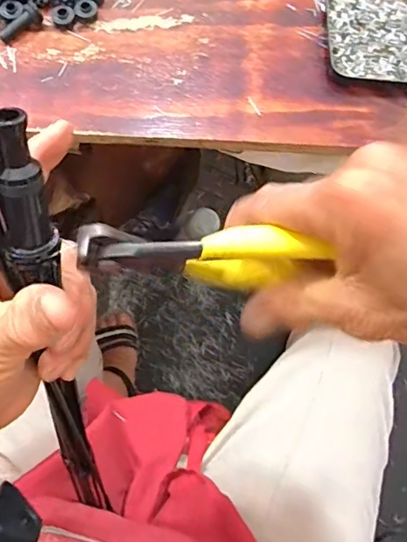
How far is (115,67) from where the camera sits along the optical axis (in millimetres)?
391

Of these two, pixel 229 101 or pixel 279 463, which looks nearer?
pixel 229 101

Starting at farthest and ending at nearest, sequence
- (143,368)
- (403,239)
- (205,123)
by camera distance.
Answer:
(143,368), (205,123), (403,239)

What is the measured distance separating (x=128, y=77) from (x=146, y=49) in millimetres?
31

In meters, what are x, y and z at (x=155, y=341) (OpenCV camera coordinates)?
(-0.102, 0.142, 1.053)

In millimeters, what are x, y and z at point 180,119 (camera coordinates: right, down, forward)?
(-18, -119, 384)

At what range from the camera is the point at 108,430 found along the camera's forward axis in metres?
0.520

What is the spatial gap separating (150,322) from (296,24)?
741mm

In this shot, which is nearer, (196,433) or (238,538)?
(238,538)

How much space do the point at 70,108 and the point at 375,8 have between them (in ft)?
0.886

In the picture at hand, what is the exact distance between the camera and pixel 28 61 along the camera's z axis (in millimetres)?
384

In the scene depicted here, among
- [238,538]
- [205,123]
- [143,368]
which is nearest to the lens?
[205,123]

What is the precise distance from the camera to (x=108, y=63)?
39.1cm

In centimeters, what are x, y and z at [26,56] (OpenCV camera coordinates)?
(-14.4, -17.5, 38.5)

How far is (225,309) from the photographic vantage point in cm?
108.5

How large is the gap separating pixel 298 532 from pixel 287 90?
37.1 cm

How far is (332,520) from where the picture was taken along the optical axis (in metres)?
0.470

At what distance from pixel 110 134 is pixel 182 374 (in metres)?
0.736

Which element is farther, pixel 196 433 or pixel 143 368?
pixel 143 368

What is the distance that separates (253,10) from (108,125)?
16.4cm

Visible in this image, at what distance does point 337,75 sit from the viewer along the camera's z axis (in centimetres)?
40.8

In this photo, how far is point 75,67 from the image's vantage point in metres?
0.387

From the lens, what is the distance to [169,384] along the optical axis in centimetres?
103.3
